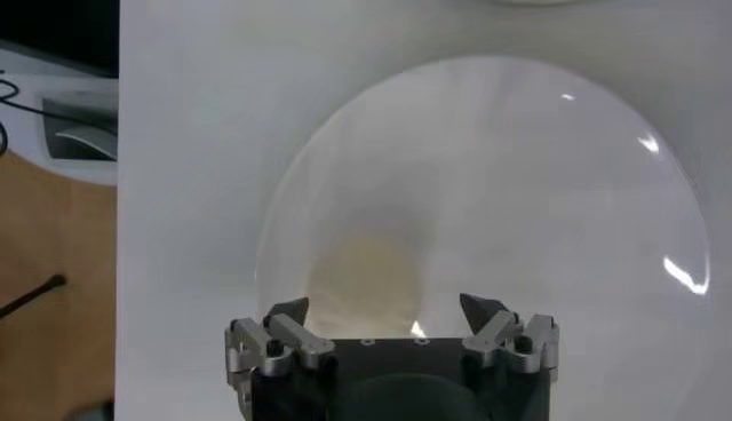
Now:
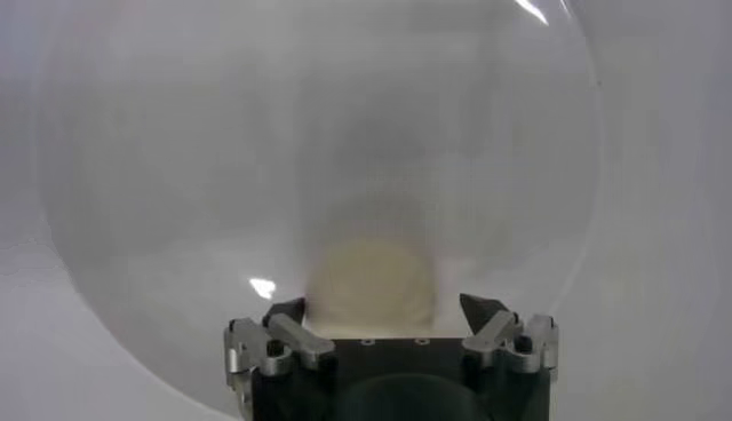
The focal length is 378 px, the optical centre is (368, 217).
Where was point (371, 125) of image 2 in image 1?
[504, 258]
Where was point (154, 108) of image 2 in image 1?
[341, 229]
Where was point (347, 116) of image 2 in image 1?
[486, 249]
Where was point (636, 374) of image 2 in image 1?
out of view
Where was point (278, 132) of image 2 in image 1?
[429, 255]
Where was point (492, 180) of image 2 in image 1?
[601, 314]
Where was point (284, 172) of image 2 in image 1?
[429, 287]
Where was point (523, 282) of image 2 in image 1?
[619, 406]
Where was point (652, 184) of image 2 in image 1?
out of view
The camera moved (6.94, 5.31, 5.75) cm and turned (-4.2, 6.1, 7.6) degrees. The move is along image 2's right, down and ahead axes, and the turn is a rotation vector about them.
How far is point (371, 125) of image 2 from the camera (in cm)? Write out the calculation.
In image 1: (504, 258)
Lens distortion: small
With the camera's turn undone = (504, 258) rotated by (4.2, -6.1, -7.6) degrees = (462, 214)
Shift in x = 462 - 371 = 91 px
Pixels from centre = 462 - 368 = 94 px
Depth = (focal length × move right - pixels from centre × move ahead) / shift = (378 × 6.94 - 94 × 5.75) / 91 = (2623.32 - 540.5) / 91 = 2082.82 / 91 = 22.9 cm
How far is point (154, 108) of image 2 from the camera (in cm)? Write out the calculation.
In image 1: (341, 229)
Lens distortion: small
With the camera's turn undone = (341, 229) rotated by (4.2, -6.1, -7.6) degrees = (300, 208)
Shift in x = 300 - 154 = 146 px
Pixels from centre = 300 - 368 = -68 px
Depth = (focal length × move right - pixels from centre × move ahead) / shift = (378 × 6.94 - (-68) × 5.75) / 146 = (2623.32 - (-391)) / 146 = 3014.32 / 146 = 20.6 cm
